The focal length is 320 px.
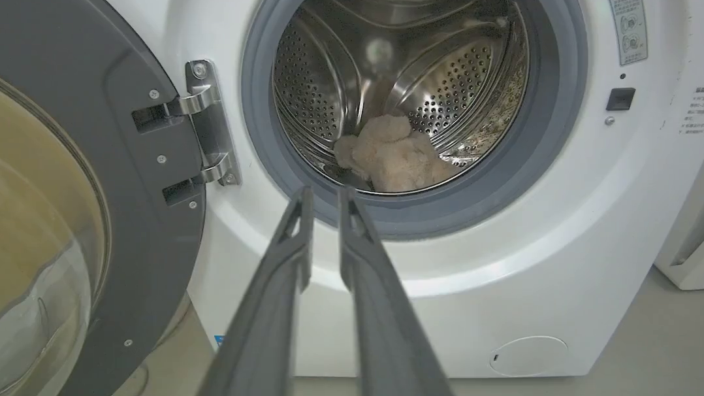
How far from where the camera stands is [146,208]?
28.2 cm

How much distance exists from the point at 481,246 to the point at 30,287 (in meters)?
0.431

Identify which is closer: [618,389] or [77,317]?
[77,317]

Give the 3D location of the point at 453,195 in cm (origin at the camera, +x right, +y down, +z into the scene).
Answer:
(13.3, -0.4, 43.2)

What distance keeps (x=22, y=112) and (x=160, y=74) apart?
0.329ft

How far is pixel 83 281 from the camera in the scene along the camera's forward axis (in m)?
0.201

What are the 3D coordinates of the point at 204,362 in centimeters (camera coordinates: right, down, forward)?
(-28.8, 32.0, 61.9)

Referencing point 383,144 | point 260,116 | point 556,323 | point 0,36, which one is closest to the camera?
point 0,36

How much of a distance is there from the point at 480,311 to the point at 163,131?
445 millimetres

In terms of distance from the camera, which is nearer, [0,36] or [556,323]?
[0,36]

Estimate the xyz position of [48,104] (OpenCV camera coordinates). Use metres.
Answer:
(-0.216, -0.066, 0.205)

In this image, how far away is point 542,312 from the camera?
45.7 centimetres

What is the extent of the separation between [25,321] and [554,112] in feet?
1.482

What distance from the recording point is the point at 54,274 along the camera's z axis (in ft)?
0.609

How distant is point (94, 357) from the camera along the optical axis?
294 millimetres

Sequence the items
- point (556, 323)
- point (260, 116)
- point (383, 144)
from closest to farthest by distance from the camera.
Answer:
point (260, 116) < point (556, 323) < point (383, 144)

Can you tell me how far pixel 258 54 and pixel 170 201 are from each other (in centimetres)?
16.6

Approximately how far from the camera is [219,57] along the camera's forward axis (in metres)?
0.299

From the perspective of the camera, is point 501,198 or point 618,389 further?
point 618,389

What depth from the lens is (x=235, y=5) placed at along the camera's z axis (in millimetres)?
275

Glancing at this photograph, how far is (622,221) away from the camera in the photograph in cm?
37.0

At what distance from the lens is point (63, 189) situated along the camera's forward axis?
21.2cm

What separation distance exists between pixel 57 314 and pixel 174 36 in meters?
0.243
